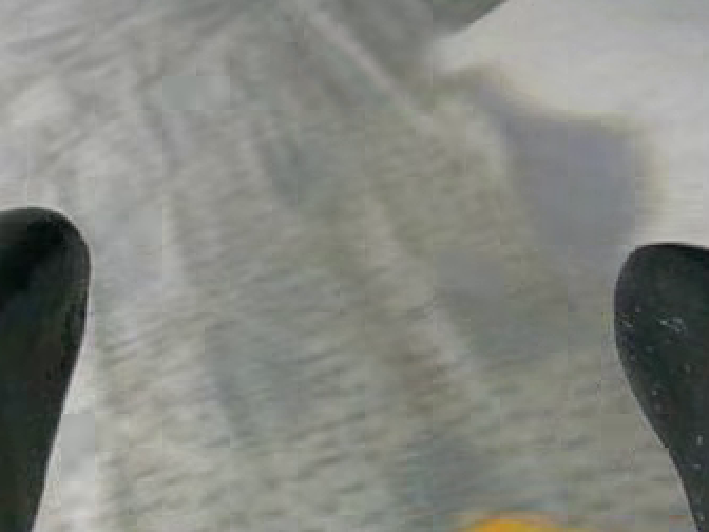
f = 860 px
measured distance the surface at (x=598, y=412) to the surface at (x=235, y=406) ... 203 mm
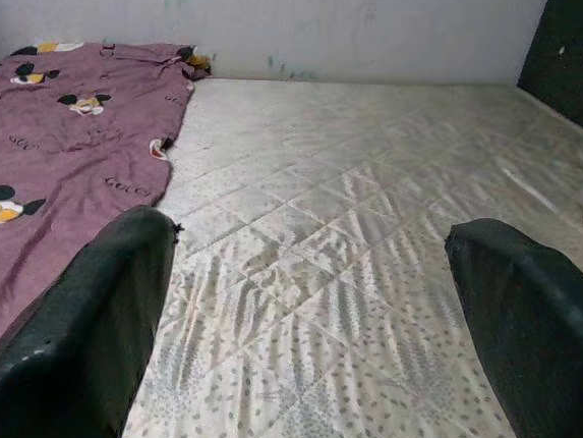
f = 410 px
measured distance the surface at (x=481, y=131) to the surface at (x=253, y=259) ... 771 mm
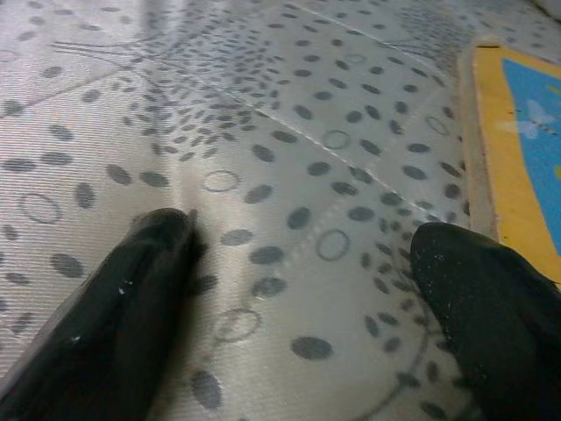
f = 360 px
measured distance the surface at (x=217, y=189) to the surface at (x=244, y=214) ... 12 mm
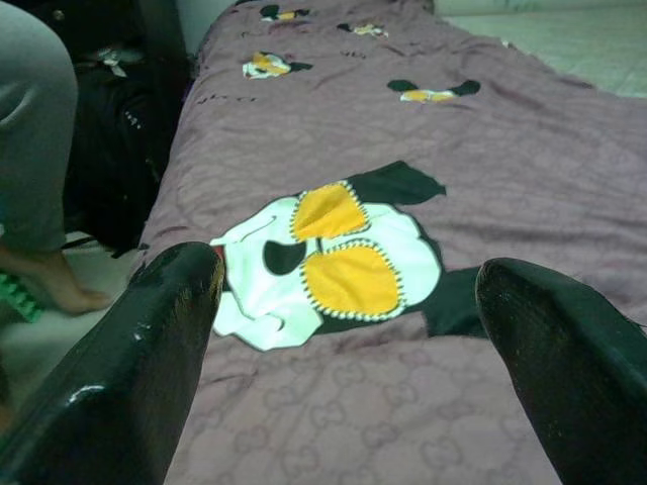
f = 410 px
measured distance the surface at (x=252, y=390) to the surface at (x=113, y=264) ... 886 mm
